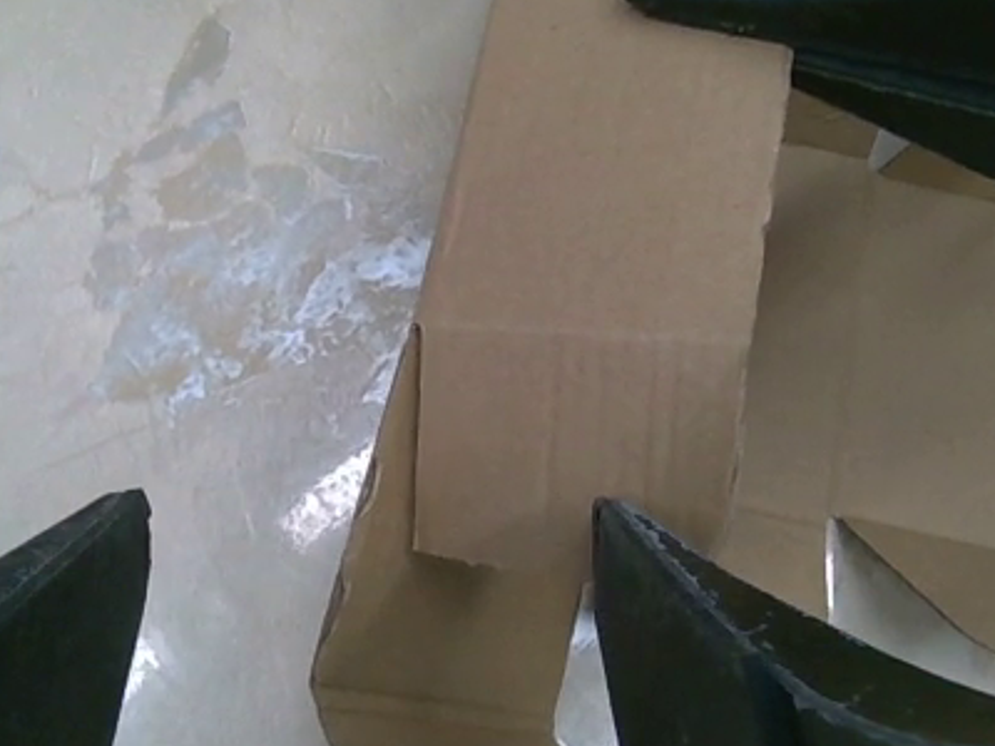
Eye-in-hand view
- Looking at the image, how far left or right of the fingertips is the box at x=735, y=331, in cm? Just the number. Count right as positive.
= 5.5
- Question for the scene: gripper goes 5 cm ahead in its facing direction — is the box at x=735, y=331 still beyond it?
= No
